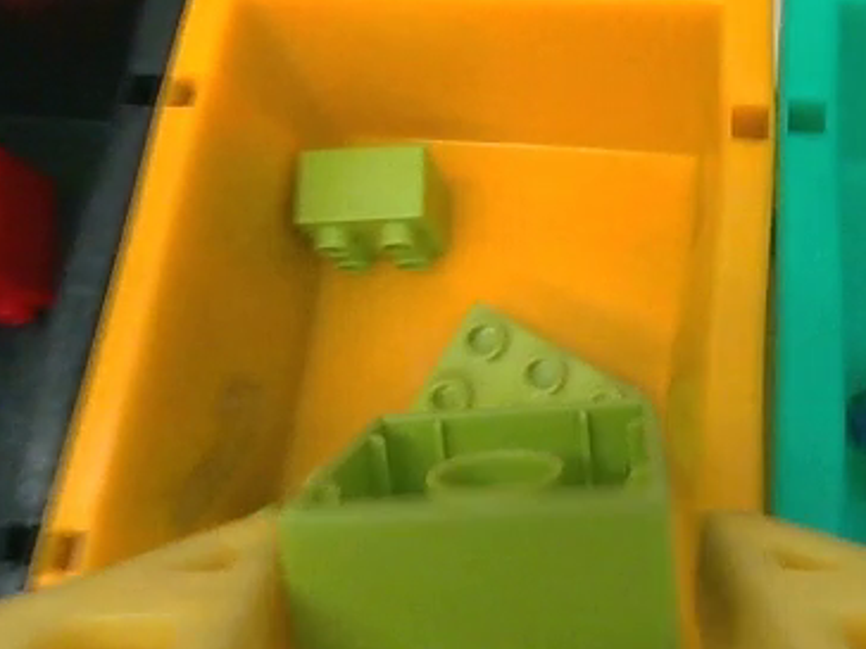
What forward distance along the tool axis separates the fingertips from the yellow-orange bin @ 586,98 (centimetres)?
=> 14.2 centimetres from the fingertips.
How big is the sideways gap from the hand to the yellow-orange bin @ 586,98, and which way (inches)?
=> For the yellow-orange bin @ 586,98: 0.8 inches to the right.
